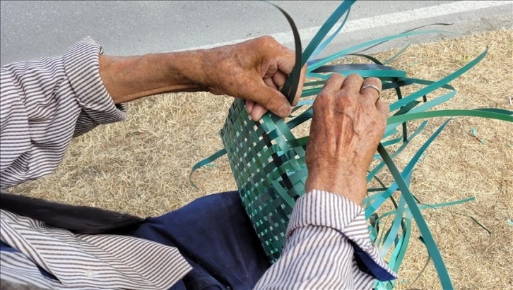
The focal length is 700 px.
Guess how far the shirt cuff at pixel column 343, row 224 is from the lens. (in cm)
The camera is 85.9 cm from the shirt cuff at pixel column 343, row 224.
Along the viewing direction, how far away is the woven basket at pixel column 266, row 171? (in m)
Looks like 0.969 m.
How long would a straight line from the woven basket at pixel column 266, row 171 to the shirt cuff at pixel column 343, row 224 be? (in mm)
About 156 mm.
